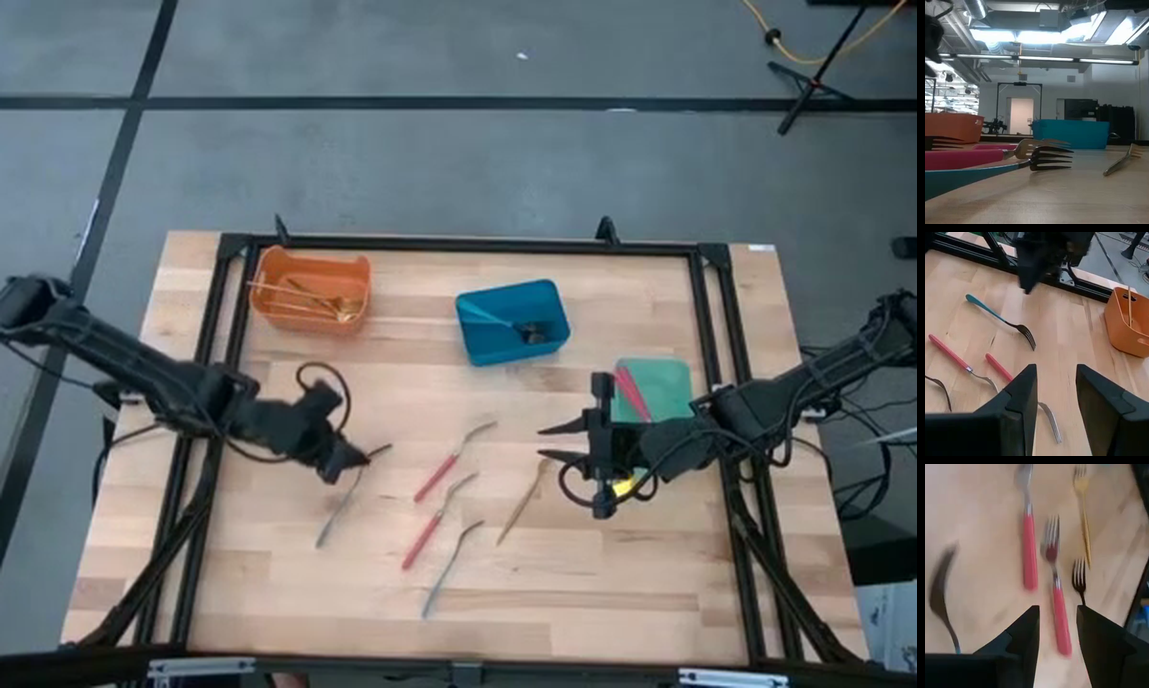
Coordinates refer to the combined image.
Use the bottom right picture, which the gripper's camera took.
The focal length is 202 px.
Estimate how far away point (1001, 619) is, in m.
0.221
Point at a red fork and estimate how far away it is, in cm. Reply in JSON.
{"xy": [1056, 604], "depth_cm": 27.3}
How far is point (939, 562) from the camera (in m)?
0.182
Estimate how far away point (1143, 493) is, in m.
0.572
